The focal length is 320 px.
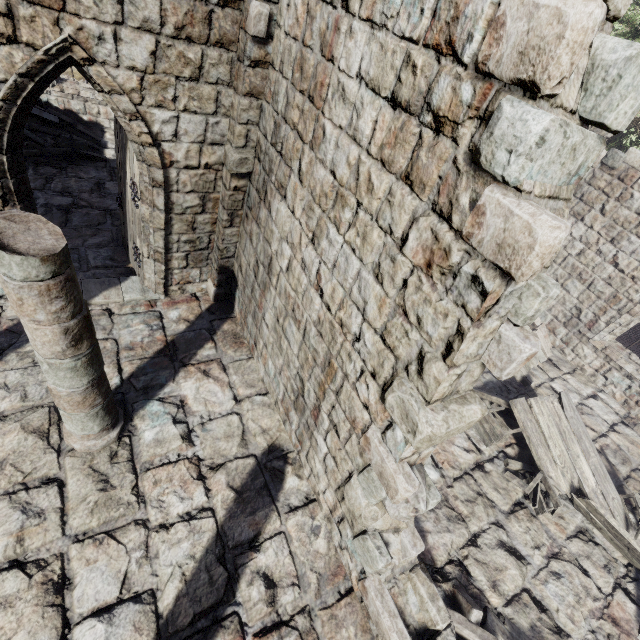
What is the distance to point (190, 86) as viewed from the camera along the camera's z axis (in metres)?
4.61

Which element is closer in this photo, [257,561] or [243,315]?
[257,561]

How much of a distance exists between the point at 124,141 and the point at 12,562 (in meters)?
6.13

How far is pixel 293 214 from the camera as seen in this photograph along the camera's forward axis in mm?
4340

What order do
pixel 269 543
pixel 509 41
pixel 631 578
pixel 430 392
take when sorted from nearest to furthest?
pixel 509 41, pixel 430 392, pixel 269 543, pixel 631 578

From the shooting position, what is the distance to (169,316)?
6637mm

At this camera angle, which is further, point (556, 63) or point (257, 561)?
point (257, 561)

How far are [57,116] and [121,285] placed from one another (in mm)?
7853

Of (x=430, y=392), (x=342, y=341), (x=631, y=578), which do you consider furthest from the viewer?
(x=631, y=578)

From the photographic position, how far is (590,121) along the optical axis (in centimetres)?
194

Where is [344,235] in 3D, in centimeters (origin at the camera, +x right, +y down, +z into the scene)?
(26, -90, 342)

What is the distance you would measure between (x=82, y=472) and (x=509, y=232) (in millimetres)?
5620

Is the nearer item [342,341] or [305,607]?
[342,341]

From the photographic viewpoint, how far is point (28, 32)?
3646 millimetres

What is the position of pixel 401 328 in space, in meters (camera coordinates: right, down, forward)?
(0.73, 0.08, 2.88)

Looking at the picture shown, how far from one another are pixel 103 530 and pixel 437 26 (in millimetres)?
6124

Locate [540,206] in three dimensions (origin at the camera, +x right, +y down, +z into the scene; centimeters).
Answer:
(132, -68, 192)

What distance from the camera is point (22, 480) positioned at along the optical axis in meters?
4.09

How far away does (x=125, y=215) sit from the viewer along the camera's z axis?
6723 millimetres

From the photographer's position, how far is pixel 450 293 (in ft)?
7.88

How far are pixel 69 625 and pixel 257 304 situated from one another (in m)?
4.54

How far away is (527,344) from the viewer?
2408mm

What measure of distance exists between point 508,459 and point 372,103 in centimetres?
684
